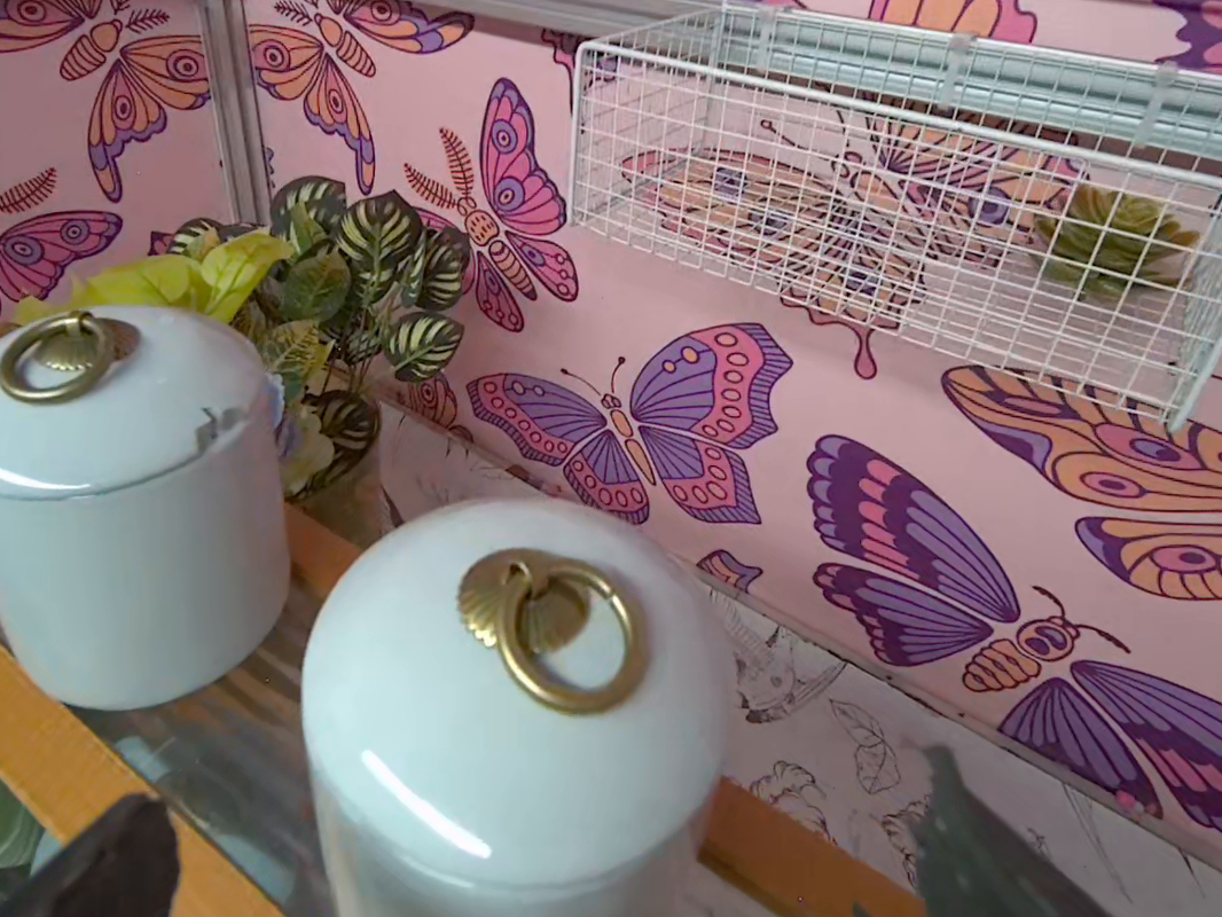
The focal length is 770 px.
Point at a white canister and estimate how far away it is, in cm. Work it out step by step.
Position in the image: (506, 794)
Edges: (316, 820), (723, 762)
Apparent span = sqrt((723 - 316)^2 + (820 - 762)^2) = 411 px
Actual span ≈ 6.4 cm
Distance from the camera = focal length * actual span / apparent span = 770 * 6.4 / 411 = 12.0 cm
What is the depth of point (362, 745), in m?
0.116
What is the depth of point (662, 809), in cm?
11.3
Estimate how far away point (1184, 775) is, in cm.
50.3
